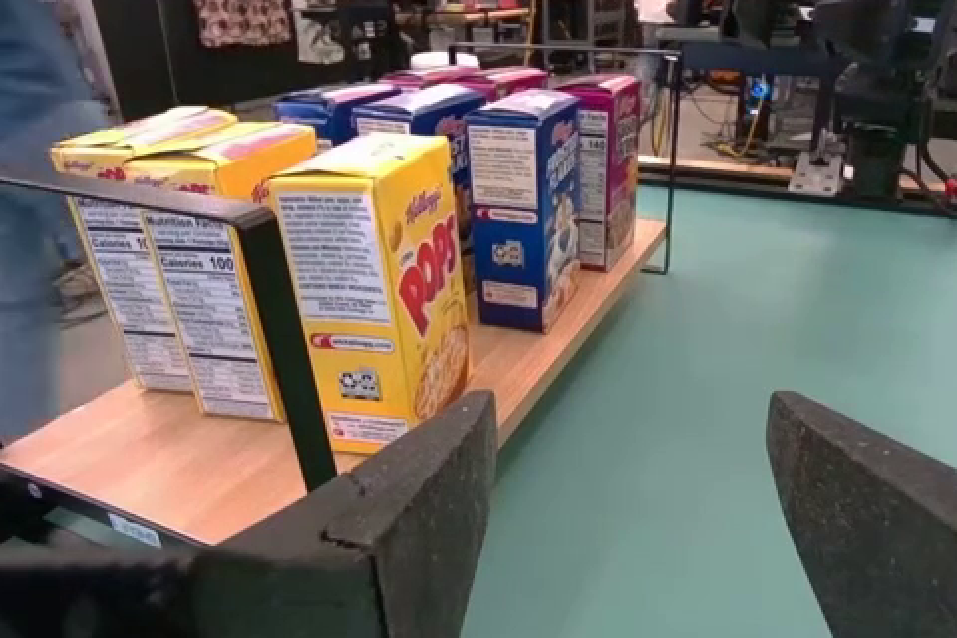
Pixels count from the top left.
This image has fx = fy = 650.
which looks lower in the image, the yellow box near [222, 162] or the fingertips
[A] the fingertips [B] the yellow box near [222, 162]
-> [A] the fingertips
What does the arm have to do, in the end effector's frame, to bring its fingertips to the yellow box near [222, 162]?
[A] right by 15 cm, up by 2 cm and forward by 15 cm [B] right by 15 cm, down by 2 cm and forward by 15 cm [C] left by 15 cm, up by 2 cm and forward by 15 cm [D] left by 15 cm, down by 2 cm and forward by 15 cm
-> [C] left by 15 cm, up by 2 cm and forward by 15 cm
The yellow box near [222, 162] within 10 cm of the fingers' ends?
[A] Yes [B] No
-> [B] No
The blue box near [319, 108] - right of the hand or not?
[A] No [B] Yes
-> [A] No
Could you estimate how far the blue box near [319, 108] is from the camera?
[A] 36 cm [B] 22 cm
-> [A] 36 cm
